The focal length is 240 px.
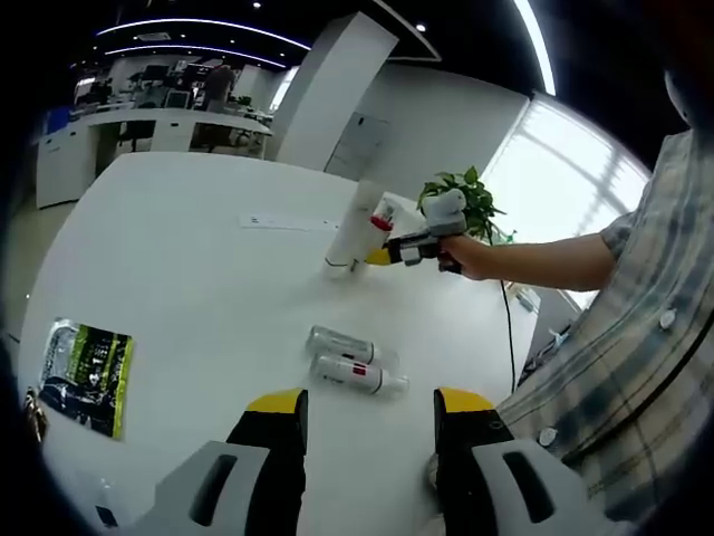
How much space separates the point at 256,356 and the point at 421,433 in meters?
0.22

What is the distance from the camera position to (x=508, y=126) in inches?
70.72

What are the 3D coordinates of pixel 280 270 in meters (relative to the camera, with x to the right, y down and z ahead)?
(-0.145, -0.021, 0.374)

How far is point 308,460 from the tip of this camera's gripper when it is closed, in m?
0.14

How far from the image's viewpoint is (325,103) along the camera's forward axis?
2.04 metres

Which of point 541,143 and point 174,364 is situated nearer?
point 174,364

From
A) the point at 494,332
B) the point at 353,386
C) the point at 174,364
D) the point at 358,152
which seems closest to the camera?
the point at 174,364

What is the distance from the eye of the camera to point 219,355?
213 mm

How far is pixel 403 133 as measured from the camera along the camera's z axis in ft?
8.53

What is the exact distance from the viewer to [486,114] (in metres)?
1.90

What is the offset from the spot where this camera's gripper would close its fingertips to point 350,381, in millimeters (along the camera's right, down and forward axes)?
(-17, 61, 129)

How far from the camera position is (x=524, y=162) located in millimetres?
1800

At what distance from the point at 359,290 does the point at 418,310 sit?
0.14 metres

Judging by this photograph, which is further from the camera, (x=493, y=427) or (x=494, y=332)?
(x=494, y=332)

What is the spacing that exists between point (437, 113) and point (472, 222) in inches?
91.35

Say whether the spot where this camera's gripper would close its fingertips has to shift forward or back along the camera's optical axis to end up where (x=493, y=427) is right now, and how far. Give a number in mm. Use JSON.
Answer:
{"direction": "back", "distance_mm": 56}

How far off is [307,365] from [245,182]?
1.936 ft

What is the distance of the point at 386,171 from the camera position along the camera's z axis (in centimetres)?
285.2

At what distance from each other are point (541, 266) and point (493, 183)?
90.91 inches

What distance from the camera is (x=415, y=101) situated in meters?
2.40

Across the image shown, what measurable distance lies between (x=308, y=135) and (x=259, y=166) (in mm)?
1992

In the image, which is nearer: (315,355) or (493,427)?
(493,427)

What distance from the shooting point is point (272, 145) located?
2270 millimetres

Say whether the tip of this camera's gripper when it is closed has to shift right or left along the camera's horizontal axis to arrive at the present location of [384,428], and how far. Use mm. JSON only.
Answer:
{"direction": "right", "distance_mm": 22}

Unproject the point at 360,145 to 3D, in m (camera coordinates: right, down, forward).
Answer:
(-0.099, -1.951, 2.944)

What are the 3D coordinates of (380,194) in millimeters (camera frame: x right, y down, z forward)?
(21, -140, 356)

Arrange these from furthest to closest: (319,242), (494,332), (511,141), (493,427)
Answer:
(511,141)
(494,332)
(319,242)
(493,427)
